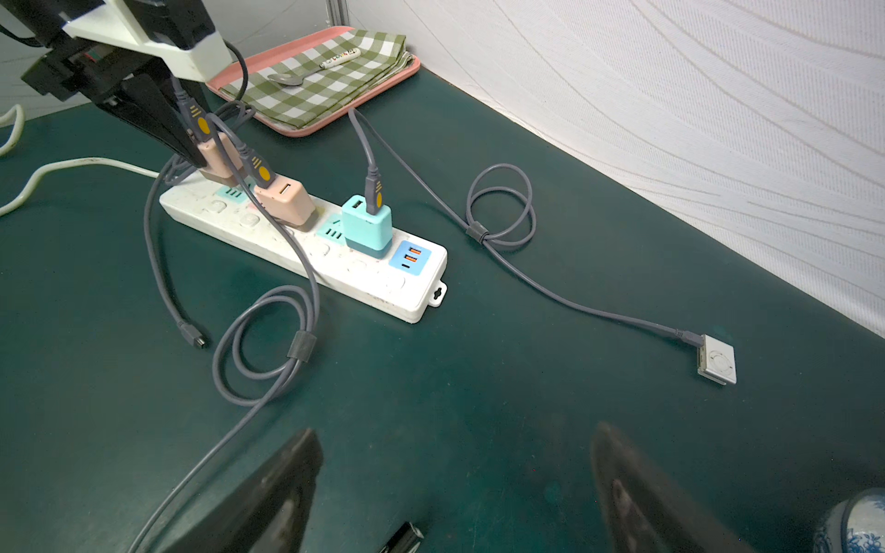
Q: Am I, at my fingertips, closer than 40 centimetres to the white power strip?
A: yep
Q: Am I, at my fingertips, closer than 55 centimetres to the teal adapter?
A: yep
